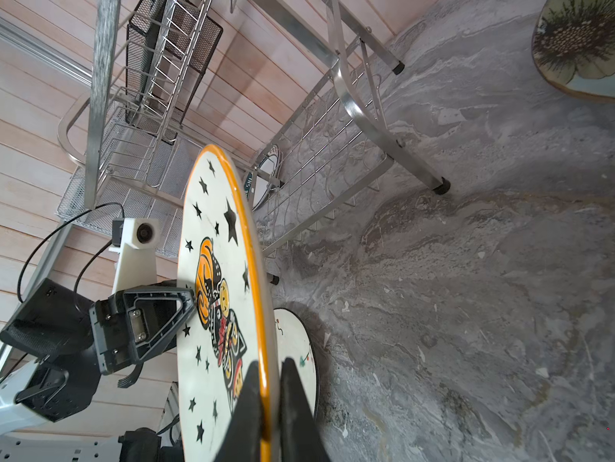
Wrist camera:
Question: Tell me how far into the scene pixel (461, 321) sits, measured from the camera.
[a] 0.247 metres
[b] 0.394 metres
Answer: a

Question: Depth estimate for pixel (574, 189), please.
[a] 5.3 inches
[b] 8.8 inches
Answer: b

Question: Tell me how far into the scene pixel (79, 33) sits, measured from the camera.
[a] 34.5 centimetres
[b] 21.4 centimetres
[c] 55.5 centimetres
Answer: c

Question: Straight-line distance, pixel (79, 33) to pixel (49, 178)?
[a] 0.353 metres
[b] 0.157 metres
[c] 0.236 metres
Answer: a

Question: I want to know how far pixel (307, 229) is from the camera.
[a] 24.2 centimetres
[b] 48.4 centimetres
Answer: b

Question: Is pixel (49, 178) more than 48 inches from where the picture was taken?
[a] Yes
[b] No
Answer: b

